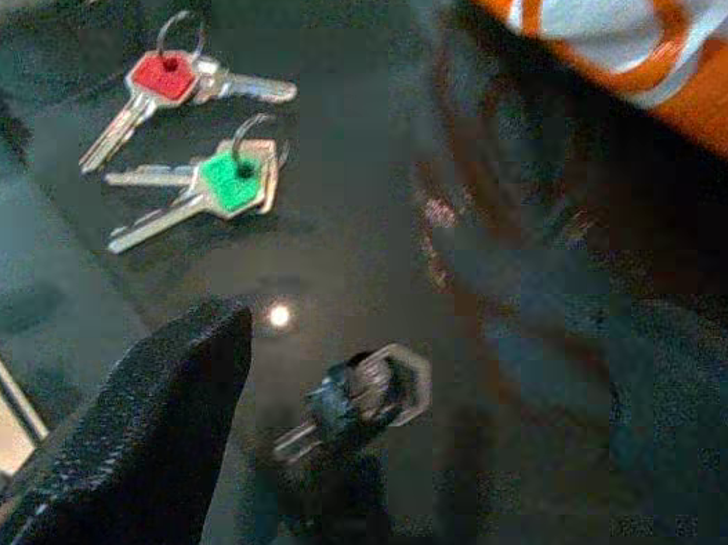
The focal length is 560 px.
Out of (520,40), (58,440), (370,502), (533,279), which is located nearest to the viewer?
(58,440)

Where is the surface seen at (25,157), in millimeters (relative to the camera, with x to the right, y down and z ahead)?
(-98, -33, 165)

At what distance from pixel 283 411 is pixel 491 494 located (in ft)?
0.17

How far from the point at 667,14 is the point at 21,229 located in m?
0.18

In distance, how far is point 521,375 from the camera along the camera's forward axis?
0.467 feet

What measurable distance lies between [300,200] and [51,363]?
7.6 cm

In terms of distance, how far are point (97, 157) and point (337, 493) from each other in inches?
4.53

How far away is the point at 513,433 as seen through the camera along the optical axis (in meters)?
0.14

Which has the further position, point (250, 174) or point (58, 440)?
point (250, 174)

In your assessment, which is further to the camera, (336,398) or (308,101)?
(308,101)

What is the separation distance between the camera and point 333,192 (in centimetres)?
16.2

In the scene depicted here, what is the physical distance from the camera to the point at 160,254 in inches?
6.07

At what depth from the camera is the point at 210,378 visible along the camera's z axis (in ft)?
0.27

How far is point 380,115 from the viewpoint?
0.17 meters

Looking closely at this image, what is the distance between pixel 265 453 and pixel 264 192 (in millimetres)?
71

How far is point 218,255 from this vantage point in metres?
0.15

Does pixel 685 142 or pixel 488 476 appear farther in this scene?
pixel 685 142

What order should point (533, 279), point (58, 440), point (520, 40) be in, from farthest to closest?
1. point (520, 40)
2. point (533, 279)
3. point (58, 440)

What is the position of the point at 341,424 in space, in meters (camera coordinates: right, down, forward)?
(-0.005, 0.035, 0.131)

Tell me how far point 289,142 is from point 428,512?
10.9cm

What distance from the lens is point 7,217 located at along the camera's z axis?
158 mm

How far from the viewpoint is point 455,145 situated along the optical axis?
171 mm

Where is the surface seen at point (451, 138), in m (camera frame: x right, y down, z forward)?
(0.027, -0.042, 0.172)
